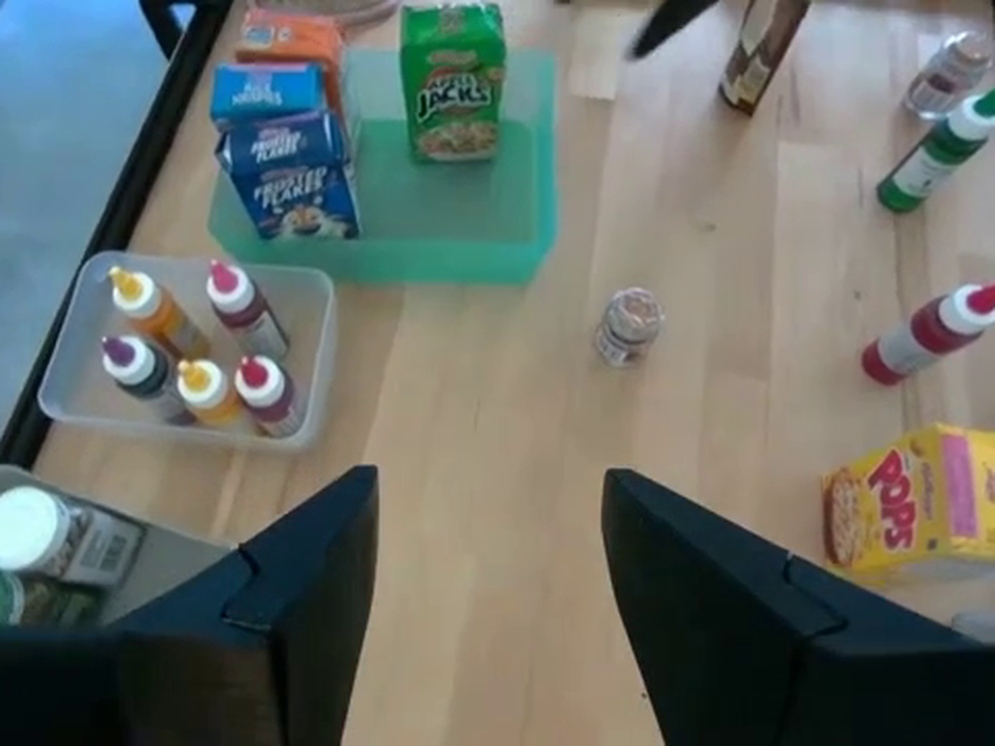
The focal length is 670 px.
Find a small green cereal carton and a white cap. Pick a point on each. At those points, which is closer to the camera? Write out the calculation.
Small green cereal carton: pixel (455, 50), depth ≈ 47.2 cm
White cap: pixel (27, 521), depth ≈ 36.9 cm
Compare the depths: 36.9 < 47.2
Answer: white cap
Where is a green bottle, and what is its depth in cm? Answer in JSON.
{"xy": [956, 135], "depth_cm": 46.8}
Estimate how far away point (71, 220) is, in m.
1.577
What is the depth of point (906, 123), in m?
0.573
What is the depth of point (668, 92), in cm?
59.6
